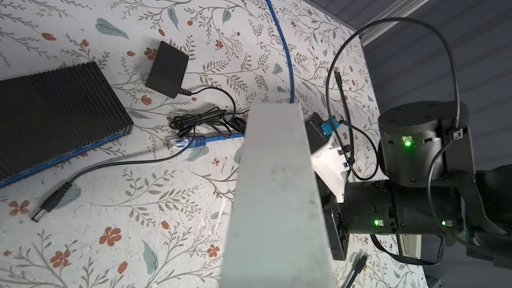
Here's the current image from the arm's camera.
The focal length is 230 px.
(1) Which way, left or right, is the correct direction to pan the camera to centre the black plug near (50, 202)?
Solution: Left
(2) For the black power adapter to be kept by the crop, which half of the frame should be trimmed off, right or left?
Solution: Right
(3) Suppose someone pokes the black power adapter so it slides left in the picture; does it go away from the centre or toward the centre of the frame?
Solution: Away from the centre
(4) With pixel columns counted from the left edge, is the black plug's column minus the centre column positive or negative?
Solution: Negative
